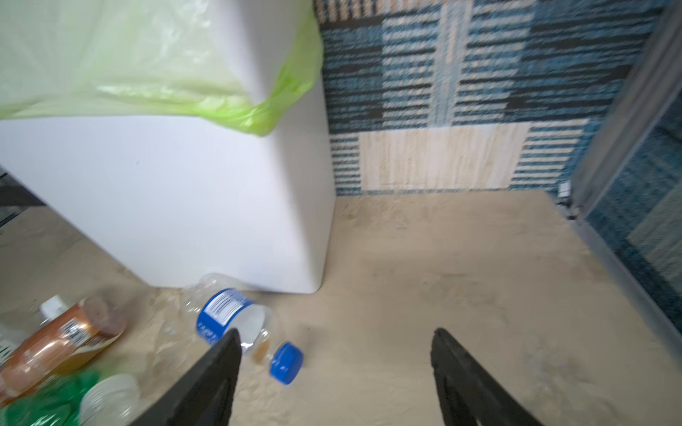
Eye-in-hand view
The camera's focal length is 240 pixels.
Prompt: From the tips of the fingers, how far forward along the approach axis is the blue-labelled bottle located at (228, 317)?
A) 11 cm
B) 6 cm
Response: A

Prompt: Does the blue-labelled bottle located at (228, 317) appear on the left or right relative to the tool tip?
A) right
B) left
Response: B

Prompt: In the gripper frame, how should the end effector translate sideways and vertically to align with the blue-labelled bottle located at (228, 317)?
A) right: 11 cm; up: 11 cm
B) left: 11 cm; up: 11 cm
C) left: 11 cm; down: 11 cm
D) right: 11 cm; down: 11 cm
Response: C

